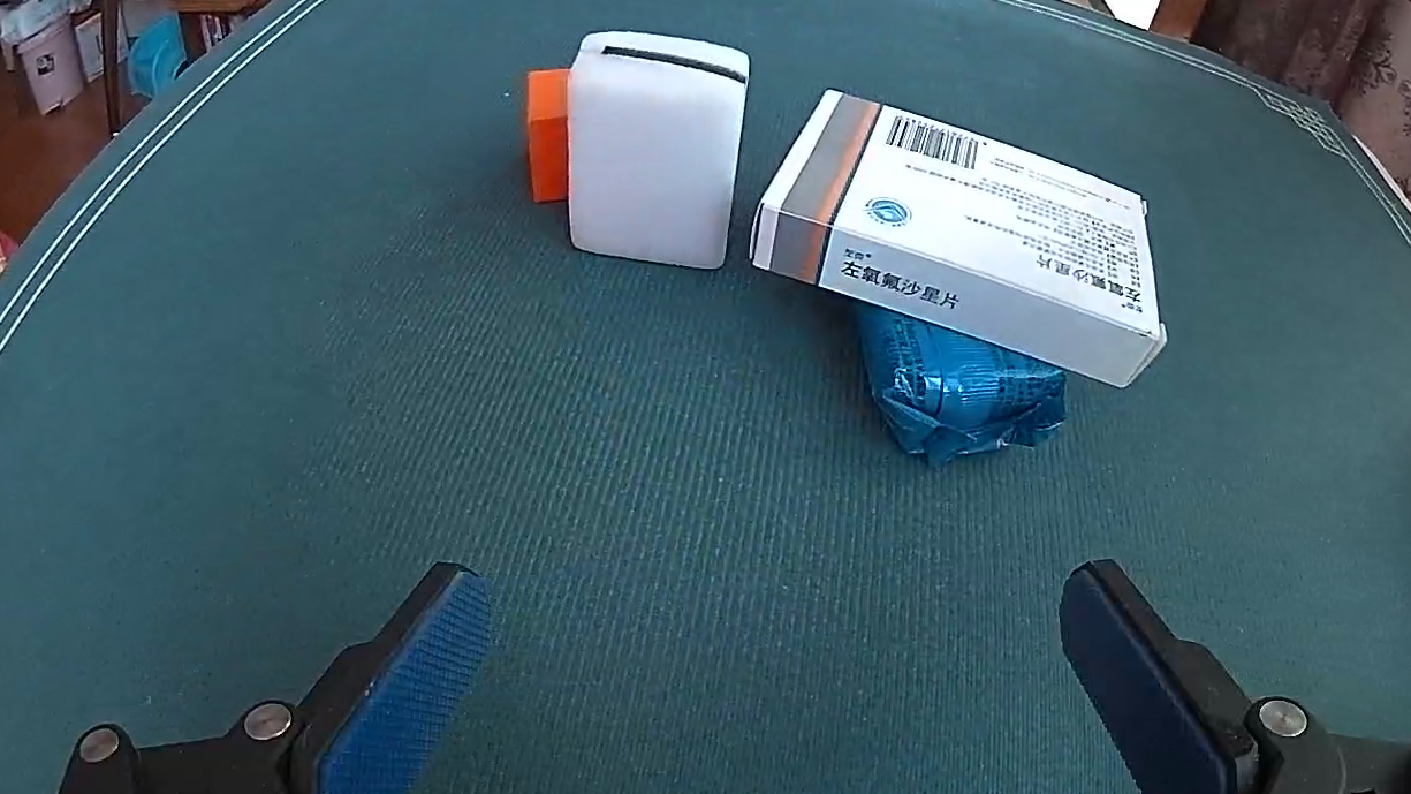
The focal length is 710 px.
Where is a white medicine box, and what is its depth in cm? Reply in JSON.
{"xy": [965, 234], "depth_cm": 16.4}
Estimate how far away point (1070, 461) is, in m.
0.180
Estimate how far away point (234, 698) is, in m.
0.105
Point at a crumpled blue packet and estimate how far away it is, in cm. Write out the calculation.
Pixel: (960, 401)
Opposite edges: (863, 372), (1052, 433)
Span in pixels = √((1052 - 863)² + (433 - 372)²) = 199 px
Physical span ≈ 5.0 cm
Distance = focal length × physical span / span in pixels = 710 × 5.0 / 199 = 17.8 cm
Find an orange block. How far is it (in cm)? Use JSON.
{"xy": [547, 136], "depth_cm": 19.6}
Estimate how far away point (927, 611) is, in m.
0.147
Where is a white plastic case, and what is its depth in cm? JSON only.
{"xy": [660, 159], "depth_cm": 17.4}
